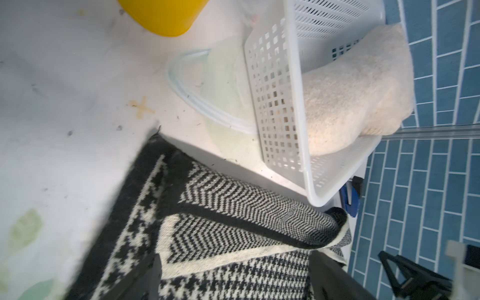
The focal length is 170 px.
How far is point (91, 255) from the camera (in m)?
0.162
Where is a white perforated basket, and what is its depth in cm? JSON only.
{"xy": [275, 103], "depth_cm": 21.3}
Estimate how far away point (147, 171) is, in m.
0.186
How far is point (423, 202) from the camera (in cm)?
57.9
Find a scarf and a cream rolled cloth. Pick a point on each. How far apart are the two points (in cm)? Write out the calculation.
Scarf: pixel (233, 234), depth ≈ 25.7 cm
Cream rolled cloth: pixel (351, 86), depth ≈ 26.0 cm
Difference across the image ≈ 28.0 cm
Depth difference = 26.0 - 25.7 = 0.3 cm
Straight-line distance = √(difference across the image² + depth difference²) = √(28.0² + 0.3²) = 28.0 cm
